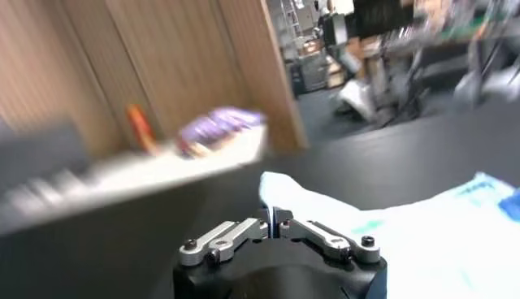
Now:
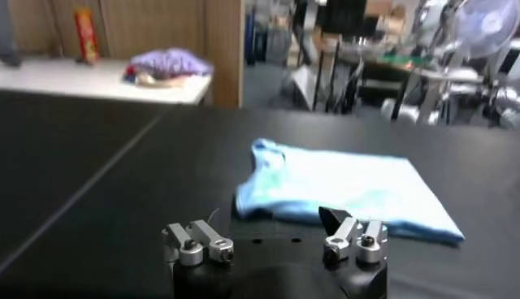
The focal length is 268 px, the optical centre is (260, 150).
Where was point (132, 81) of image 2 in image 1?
[188, 155]
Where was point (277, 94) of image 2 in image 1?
[331, 118]
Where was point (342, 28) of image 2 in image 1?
[378, 28]
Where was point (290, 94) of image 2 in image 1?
[344, 113]
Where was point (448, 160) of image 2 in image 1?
out of view
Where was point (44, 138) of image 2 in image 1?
[104, 255]
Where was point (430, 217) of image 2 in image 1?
out of view
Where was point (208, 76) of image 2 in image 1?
[260, 126]
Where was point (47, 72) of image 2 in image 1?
[113, 173]
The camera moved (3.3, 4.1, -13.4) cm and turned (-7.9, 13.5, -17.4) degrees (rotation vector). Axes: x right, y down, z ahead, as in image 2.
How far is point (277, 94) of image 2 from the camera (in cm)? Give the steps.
Match in image 1: (331, 118)
Lens distortion: small
Without the rotation = (331, 118) rotated by (7.9, -13.5, 17.4) degrees = (280, 95)
Parallax in x = 280 - 277 = 3 px, too small to triangulate
Depth by eye ≈ 389.2 cm
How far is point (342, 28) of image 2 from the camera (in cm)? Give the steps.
Match in image 1: (378, 28)
Lens distortion: small
Without the rotation = (378, 28) rotated by (7.9, -13.5, 17.4) degrees = (349, 26)
Parallax in x = 349 - 342 = 7 px, too small to triangulate
Depth by eye ≈ 213.0 cm
